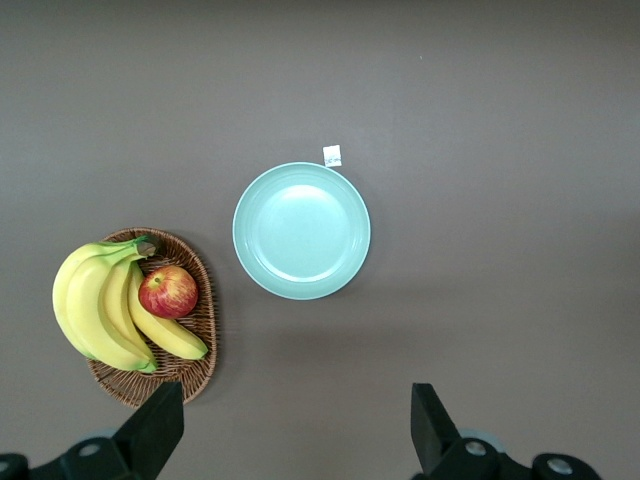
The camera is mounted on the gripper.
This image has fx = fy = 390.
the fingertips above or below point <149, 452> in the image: above
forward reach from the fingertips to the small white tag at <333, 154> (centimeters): 42
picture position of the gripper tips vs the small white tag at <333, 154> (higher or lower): lower
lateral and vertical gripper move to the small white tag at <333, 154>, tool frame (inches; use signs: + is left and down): (-1, -6)
